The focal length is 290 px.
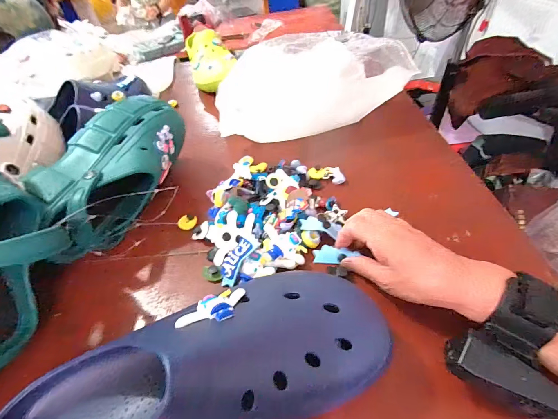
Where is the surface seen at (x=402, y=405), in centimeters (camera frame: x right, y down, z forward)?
(9.8, 15.6, 23.2)

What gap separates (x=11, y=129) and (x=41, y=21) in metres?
1.083

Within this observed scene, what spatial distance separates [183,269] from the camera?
1.149ft

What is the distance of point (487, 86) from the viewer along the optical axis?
100.1 centimetres

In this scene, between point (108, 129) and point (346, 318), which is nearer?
point (346, 318)

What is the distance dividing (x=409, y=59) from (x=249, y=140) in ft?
0.926

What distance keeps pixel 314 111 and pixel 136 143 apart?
0.277 metres

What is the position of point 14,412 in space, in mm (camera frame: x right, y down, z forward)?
(-203, 156, 223)

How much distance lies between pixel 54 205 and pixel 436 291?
0.378 metres

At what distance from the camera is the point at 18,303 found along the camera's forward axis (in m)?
0.281

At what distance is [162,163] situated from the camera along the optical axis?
392 millimetres

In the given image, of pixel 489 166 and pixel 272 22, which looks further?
pixel 272 22

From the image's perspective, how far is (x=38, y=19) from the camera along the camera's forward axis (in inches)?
42.95

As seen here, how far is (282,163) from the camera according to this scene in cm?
45.1

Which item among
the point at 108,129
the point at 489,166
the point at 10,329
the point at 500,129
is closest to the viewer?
the point at 10,329

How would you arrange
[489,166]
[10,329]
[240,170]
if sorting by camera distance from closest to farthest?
[10,329]
[240,170]
[489,166]

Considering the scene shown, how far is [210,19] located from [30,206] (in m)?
2.074

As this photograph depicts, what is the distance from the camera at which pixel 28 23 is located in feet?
3.537

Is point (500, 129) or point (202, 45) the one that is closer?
point (202, 45)

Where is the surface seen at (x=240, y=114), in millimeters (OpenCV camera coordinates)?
(-64, -159, 487)

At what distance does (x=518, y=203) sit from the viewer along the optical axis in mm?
694

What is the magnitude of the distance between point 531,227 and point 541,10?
1.081 m

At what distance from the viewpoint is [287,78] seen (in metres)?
0.486
